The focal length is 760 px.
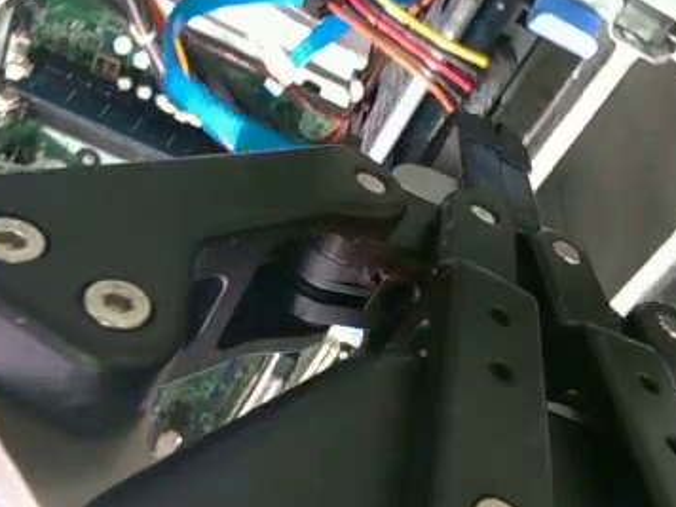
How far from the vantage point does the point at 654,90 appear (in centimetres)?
27.5

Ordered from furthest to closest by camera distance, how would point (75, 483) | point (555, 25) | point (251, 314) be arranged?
point (555, 25), point (251, 314), point (75, 483)

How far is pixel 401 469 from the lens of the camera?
77 millimetres

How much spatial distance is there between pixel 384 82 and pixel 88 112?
0.157 metres

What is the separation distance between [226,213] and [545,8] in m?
0.103

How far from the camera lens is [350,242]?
0.115m

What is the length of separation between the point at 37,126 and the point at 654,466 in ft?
1.169

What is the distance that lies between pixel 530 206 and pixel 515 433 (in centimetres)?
7.5

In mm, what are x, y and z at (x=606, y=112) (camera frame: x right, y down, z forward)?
(117, -61, 315)

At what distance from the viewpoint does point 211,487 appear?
0.227 ft

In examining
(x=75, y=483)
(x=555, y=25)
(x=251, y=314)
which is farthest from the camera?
(x=555, y=25)

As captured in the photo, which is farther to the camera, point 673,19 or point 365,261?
point 673,19

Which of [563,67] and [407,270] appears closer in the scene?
[407,270]

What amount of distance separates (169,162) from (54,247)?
0.024 meters

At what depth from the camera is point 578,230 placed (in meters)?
0.296

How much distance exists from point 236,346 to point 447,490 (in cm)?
5.0

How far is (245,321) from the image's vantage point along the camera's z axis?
0.364ft

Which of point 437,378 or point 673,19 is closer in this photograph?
point 437,378

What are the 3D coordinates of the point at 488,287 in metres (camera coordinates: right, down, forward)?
(0.020, 0.004, 0.098)

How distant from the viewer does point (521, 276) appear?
12.6cm

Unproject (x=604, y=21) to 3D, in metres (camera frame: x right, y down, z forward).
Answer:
(0.062, -0.054, 0.166)

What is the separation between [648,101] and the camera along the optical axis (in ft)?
0.911

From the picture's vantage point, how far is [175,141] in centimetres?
34.8
